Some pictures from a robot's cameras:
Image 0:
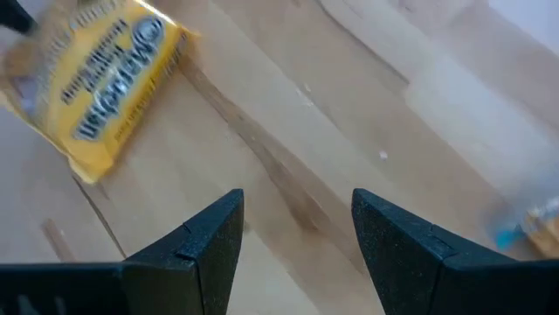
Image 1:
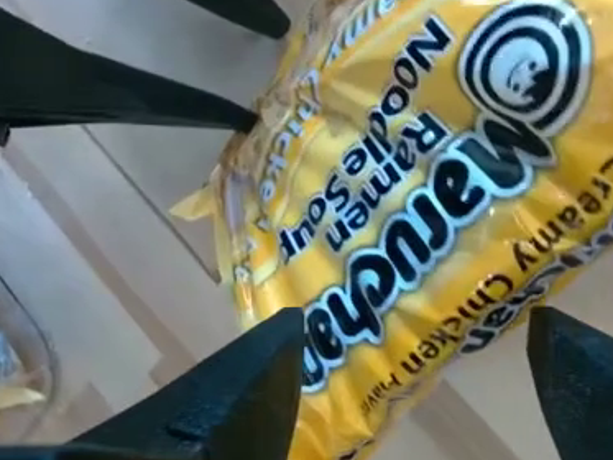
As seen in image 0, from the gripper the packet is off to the left.
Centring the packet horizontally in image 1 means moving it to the left.
